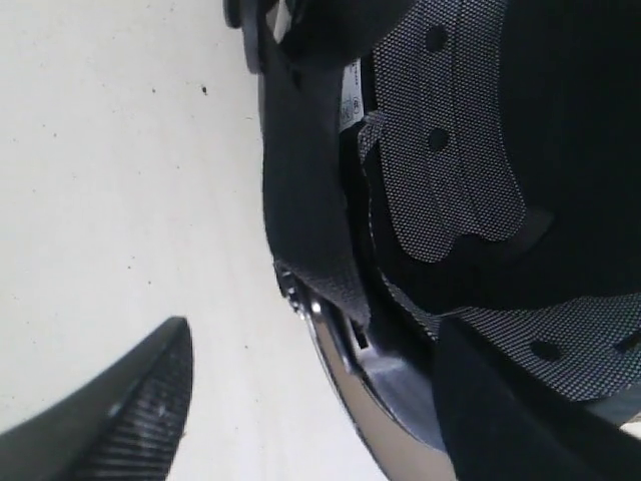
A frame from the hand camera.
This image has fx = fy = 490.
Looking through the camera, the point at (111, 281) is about 23.7 cm away.
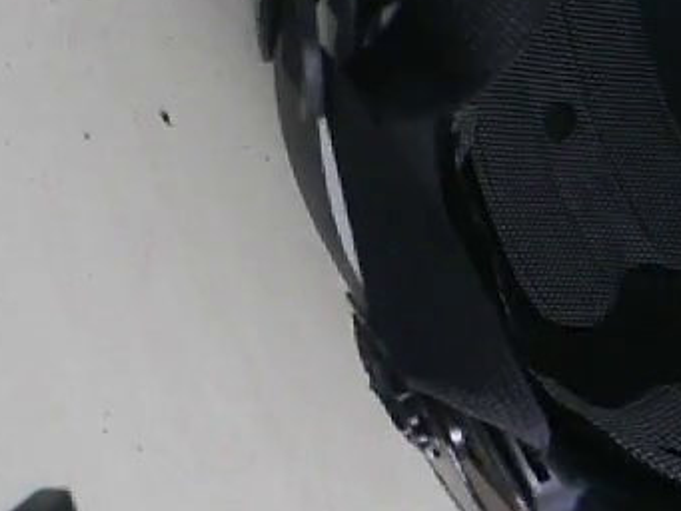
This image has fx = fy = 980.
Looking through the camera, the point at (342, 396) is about 32.1 cm away.
